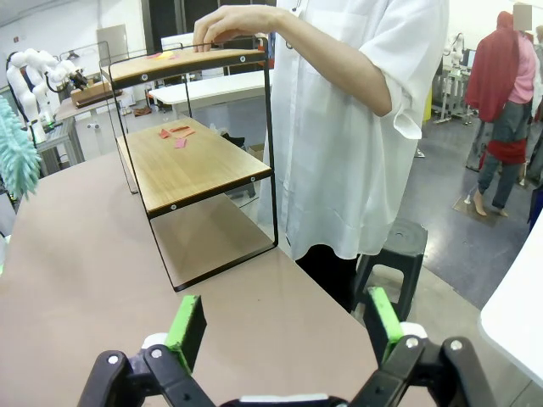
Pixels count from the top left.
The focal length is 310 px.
[request] what is distance of pixel 322,120 to the camera
Answer in a sentence.
[reply] I'd estimate 0.540 m.
[request] How far is pixel 274,326 from me, looking through this camera? Answer in a sentence.
[reply] Pixel 274,326 sits about 0.422 m away.
[request] Is the camera closer to pixel 101,297 than to pixel 377,66?
[reply] No.
[request] How far away does pixel 464,23 sit from the point where this was shot? Tell me briefly.
[reply] 3.208 m from the camera.
[request] Which is at a greater distance from the camera, pixel 99,264 or pixel 135,386? Answer in a sentence.
[reply] I think pixel 99,264.
